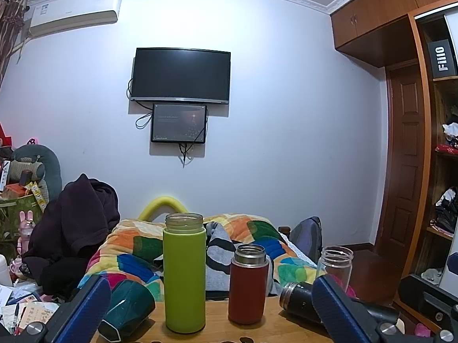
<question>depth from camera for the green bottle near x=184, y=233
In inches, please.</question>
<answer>12.7in</answer>
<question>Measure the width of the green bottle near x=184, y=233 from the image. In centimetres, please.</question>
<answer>5.9cm</answer>
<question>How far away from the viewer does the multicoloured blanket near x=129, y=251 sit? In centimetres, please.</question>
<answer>84.2cm</answer>
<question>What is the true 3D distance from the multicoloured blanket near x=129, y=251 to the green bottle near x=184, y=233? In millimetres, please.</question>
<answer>597mm</answer>
